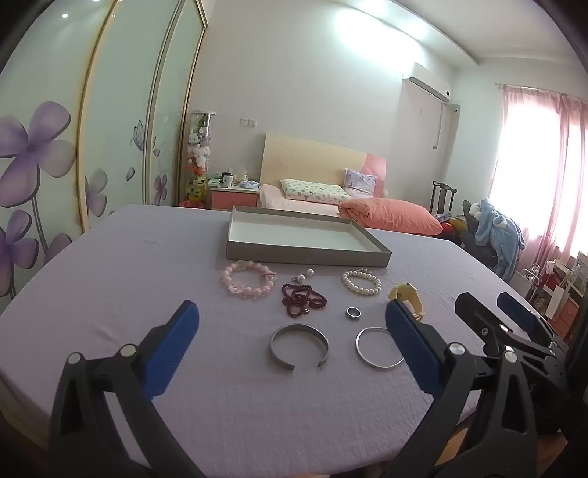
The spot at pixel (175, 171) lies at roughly 7 ft from the camera.
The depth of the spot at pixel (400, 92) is 7 ft.
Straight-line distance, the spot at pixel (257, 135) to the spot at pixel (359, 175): 4 ft.
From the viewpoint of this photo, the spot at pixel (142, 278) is 1 ft away.
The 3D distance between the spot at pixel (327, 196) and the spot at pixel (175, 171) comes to 5 ft.
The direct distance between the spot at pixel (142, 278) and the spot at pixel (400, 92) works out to 11 ft.
